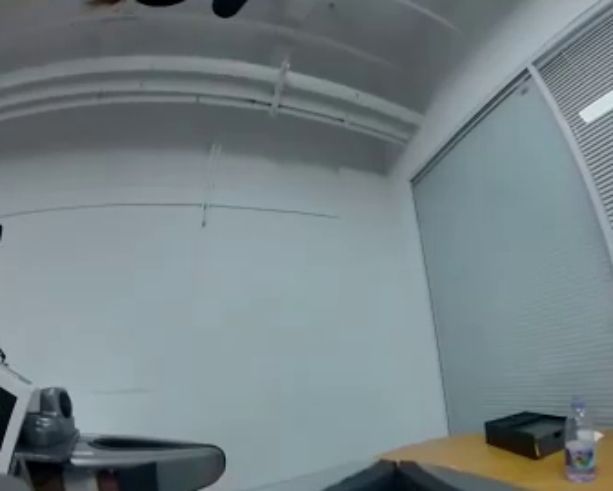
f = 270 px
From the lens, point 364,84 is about two hundred fifty-two centimetres away.
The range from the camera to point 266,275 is one hundred seventy-eight centimetres.
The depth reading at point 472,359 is one hundred eighteen centimetres.
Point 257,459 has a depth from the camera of one hundred twenty-six centimetres.
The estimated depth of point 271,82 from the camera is one hundred seventy-nine centimetres.
